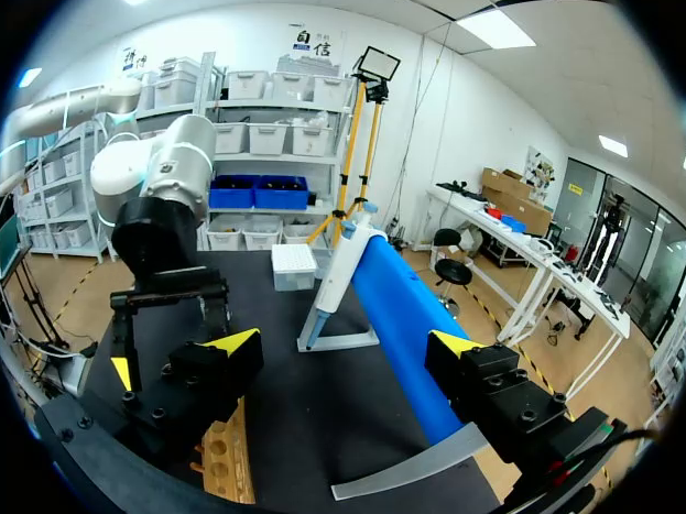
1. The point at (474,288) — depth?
Close to 6.9 ft.
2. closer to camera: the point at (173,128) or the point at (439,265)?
Closer: the point at (173,128)
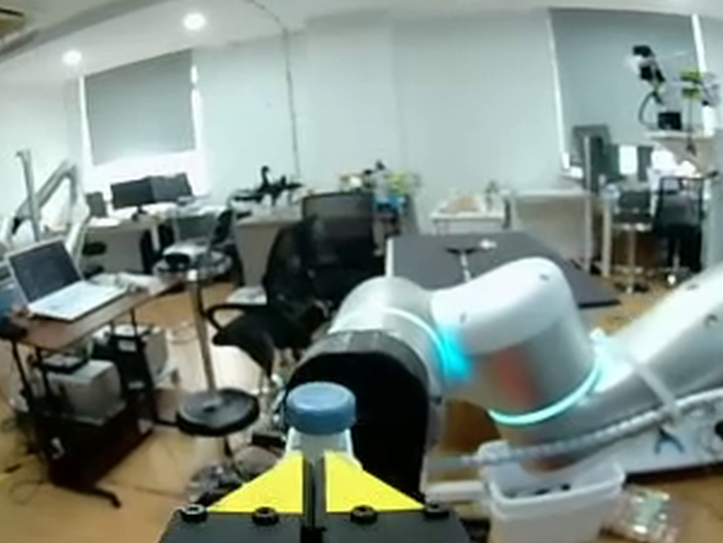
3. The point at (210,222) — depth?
Close to 15.7 ft.
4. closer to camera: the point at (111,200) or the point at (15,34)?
Closer: the point at (15,34)
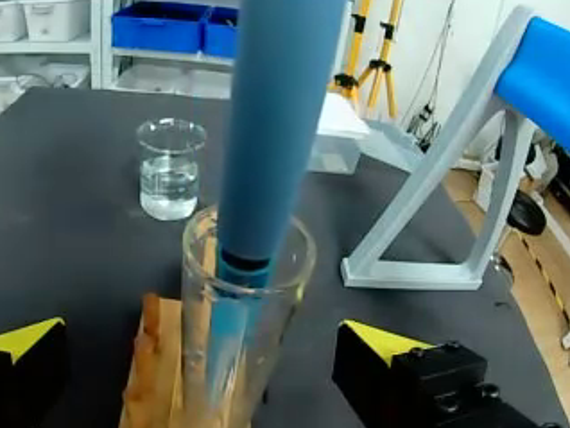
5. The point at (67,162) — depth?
Close to 1.3 ft.
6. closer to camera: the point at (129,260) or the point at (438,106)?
Closer: the point at (129,260)
